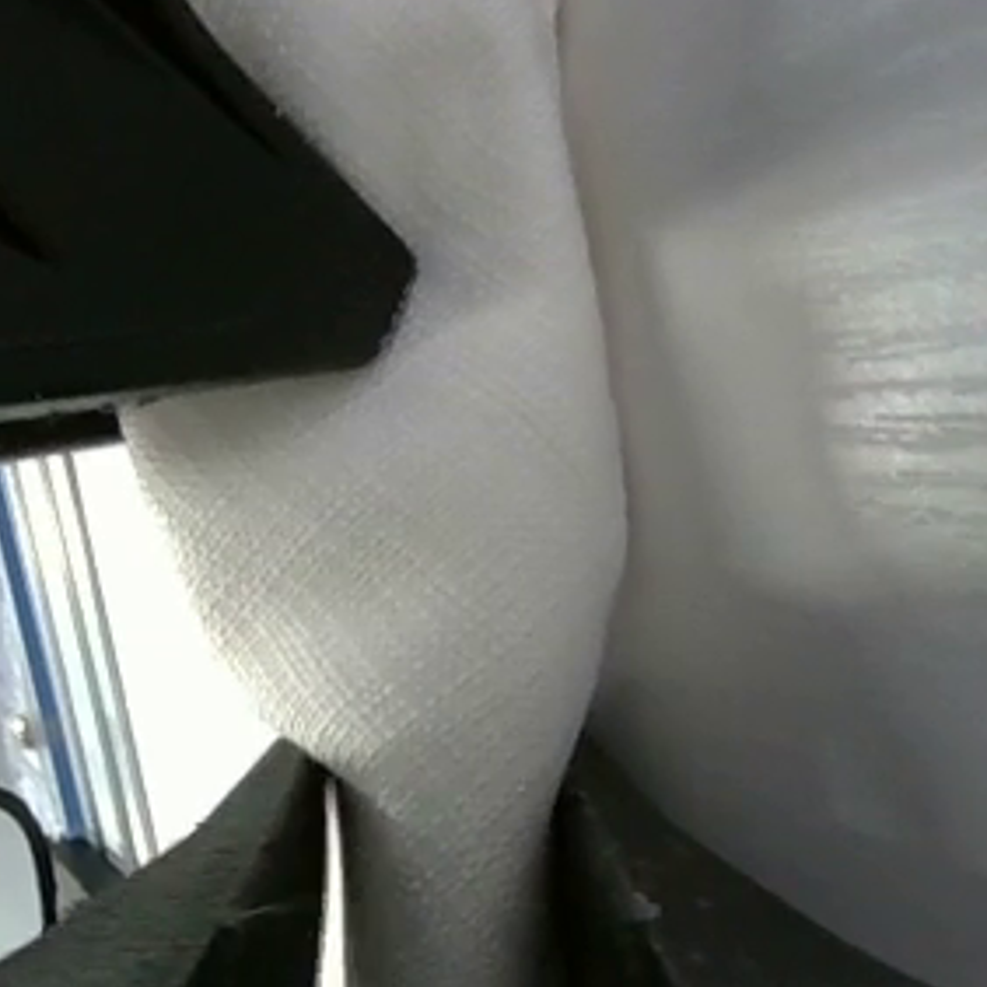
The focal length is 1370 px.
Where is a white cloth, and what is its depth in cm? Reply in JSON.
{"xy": [397, 533], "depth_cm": 12.1}
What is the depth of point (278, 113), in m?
0.111
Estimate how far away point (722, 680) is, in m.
0.124
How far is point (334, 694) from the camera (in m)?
0.124
